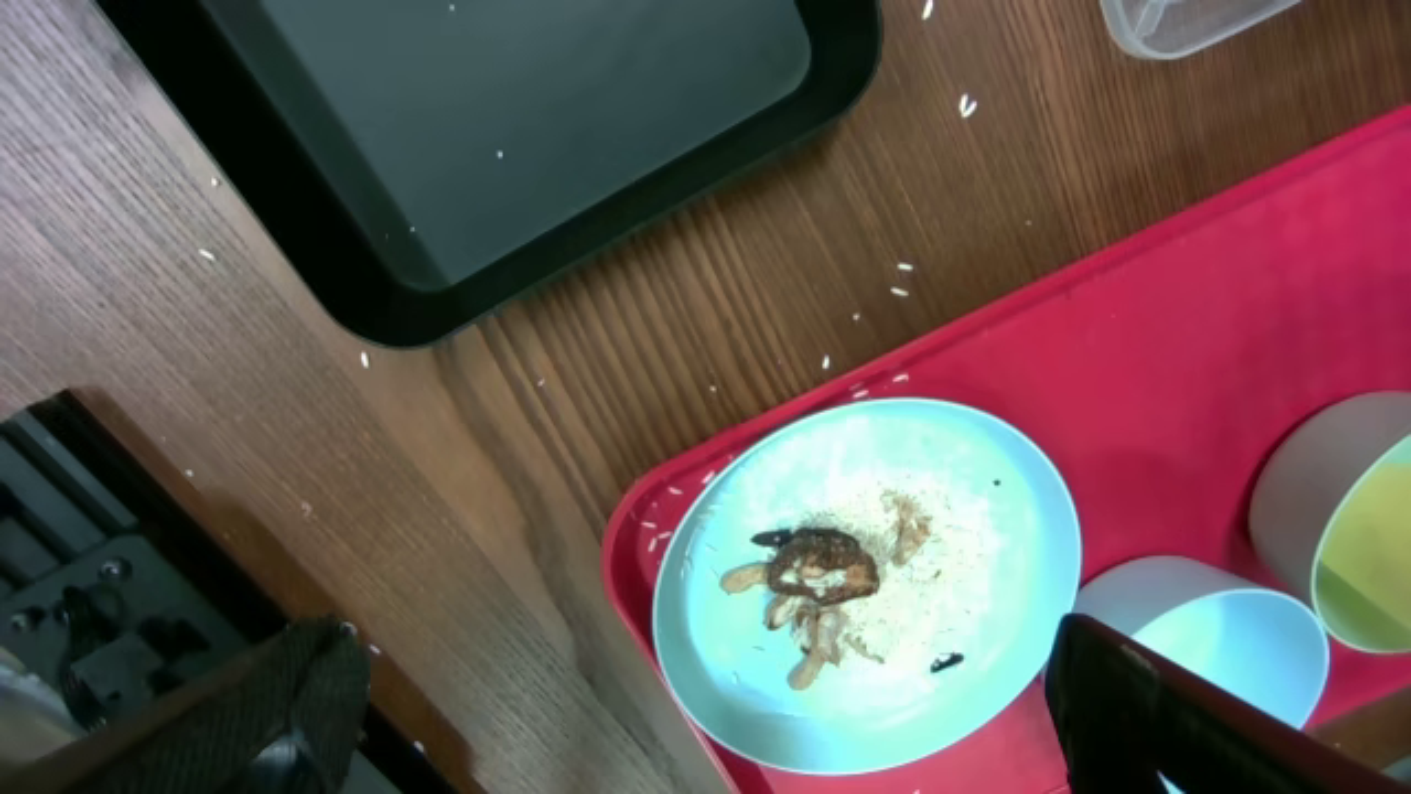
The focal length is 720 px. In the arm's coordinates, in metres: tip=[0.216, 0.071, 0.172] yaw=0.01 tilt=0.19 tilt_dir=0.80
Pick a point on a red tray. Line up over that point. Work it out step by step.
Red tray: at (1158, 360)
Where the gripper would land: (640, 331)
Error right in the picture ≈ 0.220 m
Error up in the picture ≈ -0.016 m
Picture right, in the arm's axes = (cos(yaw), sin(yaw)) = (cos(0.01), sin(0.01)) = (1.000, 0.010)
Picture up, in the arm's axes = (-sin(yaw), cos(yaw)) = (-0.010, 1.000)
Move = error right · picture right + error up · picture up = 0.220 · (1.000, 0.010) + (-0.016) · (-0.010, 1.000) = (0.220, -0.014) m
New position = tip + move = (0.216, 0.071) + (0.220, -0.014) = (0.436, 0.057) m
Length of the move = √(0.220² + (-0.014)²) = 0.220 m
Lined up before the move (within 0.02 m)? 0.220 ≥ 0.02, so no
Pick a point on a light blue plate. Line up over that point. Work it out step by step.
Light blue plate: at (834, 728)
Where the gripper would land: (640, 331)
Error right in the picture ≈ 0.086 m
Error up in the picture ≈ -0.190 m
Picture right, in the arm's axes = (cos(yaw), sin(yaw)) = (cos(0.01), sin(0.01)) = (1.000, 0.010)
Picture up, in the arm's axes = (-sin(yaw), cos(yaw)) = (-0.010, 1.000)
Move = error right · picture right + error up · picture up = 0.086 · (1.000, 0.010) + (-0.190) · (-0.010, 1.000) = (0.088, -0.189) m
New position = tip + move = (0.216, 0.071) + (0.088, -0.189) = (0.304, -0.118) m
Length of the move = √(0.088² + (-0.189)²) = 0.208 m
Lined up before the move (within 0.02 m)? 0.208 ≥ 0.02, so no
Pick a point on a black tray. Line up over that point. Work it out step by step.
Black tray: at (404, 296)
Where the gripper would land: (640, 331)
Error right in the picture ≈ -0.082 m
Error up in the picture ≈ 0.017 m
Picture right, in the arm's axes = (cos(yaw), sin(yaw)) = (cos(0.01), sin(0.01)) = (1.000, 0.010)
Picture up, in the arm's axes = (-sin(yaw), cos(yaw)) = (-0.010, 1.000)
Move = error right · picture right + error up · picture up = -0.082 · (1.000, 0.010) + 0.017 · (-0.010, 1.000) = (-0.082, 0.016) m
New position = tip + move = (0.216, 0.071) + (-0.082, 0.016) = (0.134, 0.087) m
Length of the move = √((-0.082)² + 0.016²) = 0.084 m
Lined up before the move (within 0.02 m)? 0.084 ≥ 0.02, so no
